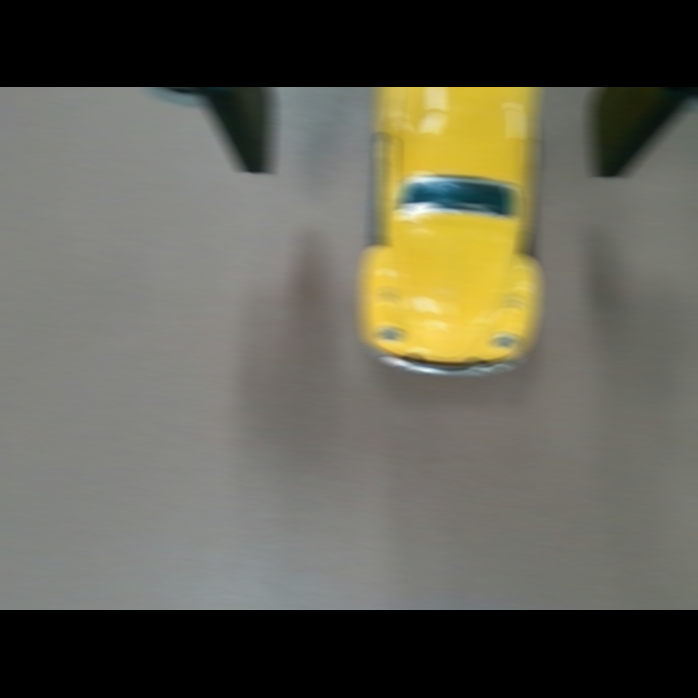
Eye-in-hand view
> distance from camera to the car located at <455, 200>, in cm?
Maybe 13.8 centimetres.
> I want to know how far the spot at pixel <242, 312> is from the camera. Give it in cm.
Maybe 17.5 centimetres.
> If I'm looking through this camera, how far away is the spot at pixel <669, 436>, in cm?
The depth is 15.5 centimetres.
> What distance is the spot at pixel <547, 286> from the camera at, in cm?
About 16.7 centimetres from the camera.
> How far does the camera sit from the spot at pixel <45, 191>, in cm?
Maybe 18.9 centimetres.
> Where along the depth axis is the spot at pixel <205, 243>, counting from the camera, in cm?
I'd say 18.0 centimetres.
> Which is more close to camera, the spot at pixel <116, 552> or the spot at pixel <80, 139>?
The closer one is the spot at pixel <116, 552>.
